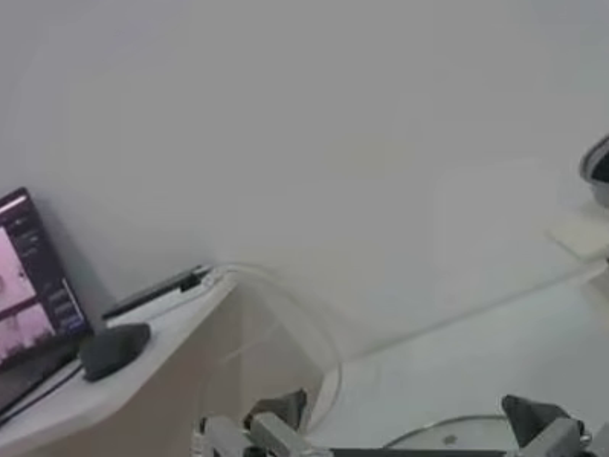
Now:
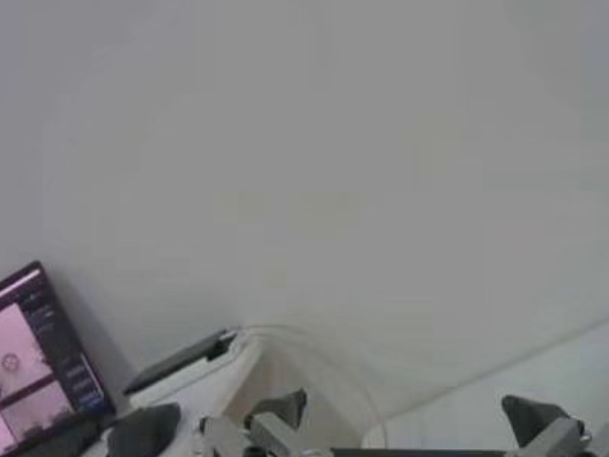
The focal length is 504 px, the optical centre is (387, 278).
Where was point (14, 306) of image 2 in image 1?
[1, 230]
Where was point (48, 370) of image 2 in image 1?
[31, 293]
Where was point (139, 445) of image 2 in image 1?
[108, 354]
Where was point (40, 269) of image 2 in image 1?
[26, 195]
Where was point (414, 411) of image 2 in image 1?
[373, 353]
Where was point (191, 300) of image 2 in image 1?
[169, 234]
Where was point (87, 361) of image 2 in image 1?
[69, 286]
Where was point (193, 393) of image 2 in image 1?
[164, 318]
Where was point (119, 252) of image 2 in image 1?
[102, 184]
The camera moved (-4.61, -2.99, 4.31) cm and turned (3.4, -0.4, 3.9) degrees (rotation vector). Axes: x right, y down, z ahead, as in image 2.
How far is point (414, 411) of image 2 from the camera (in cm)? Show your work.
In image 1: (373, 353)
Lens distortion: small
With the camera's turn undone = (373, 353) rotated by (-3.4, 0.4, -3.9) degrees = (383, 385)
Parallax in x = 383 − 414 = -31 px
Pixels from centre = 383 − 387 = -4 px
Depth = (focal length × move right − pixels from centre × move ahead) / parallax = (504 × (-4.61) − (-4) × 4.31) / (-31) = (-2323.44 − (-17.24)) / (-31) = -2306.2 / (-31) = 74.4 cm
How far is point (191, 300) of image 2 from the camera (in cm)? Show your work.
In image 1: (169, 234)
Lens distortion: small
With the camera's turn undone = (169, 234) rotated by (-3.4, 0.4, -3.9) degrees = (172, 279)
Parallax in y = 279 − 300 = -21 px
Pixels from centre = 279 − 278 = 1 px
Depth = (focal length × move down − pixels from centre × move ahead) / parallax = (504 × (-2.99) − 1 × 4.31) / (-21) = (-1506.96 − 4.31) / (-21) = -1511.27 / (-21) = 72.0 cm
